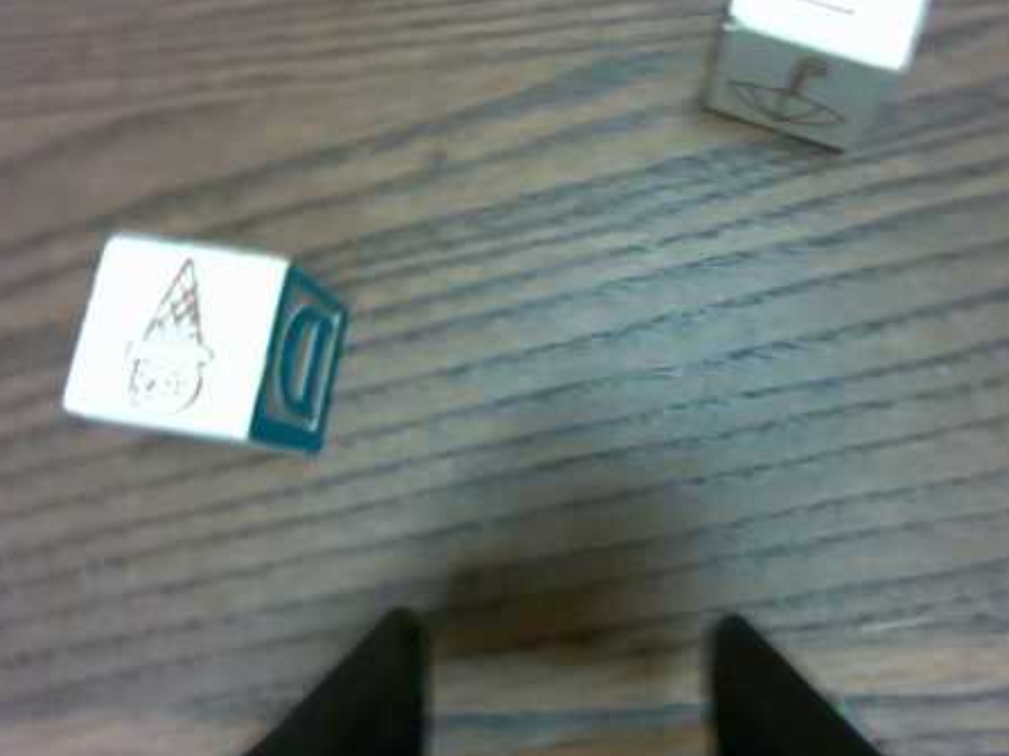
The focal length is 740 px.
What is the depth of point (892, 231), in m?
0.146
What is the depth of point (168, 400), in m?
0.112
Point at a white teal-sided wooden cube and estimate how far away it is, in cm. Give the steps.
Position in the image: (213, 332)
Edges: (192, 434), (224, 247)
Size in the image = sqrt((224 - 192)^2 + (434 - 247)^2) = 190 px
Physical size ≈ 3.0 cm
Distance from the camera = focal length * physical size / size in the image = 740 * 3.0 / 190 = 11.7 cm
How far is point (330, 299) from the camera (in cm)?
13.5
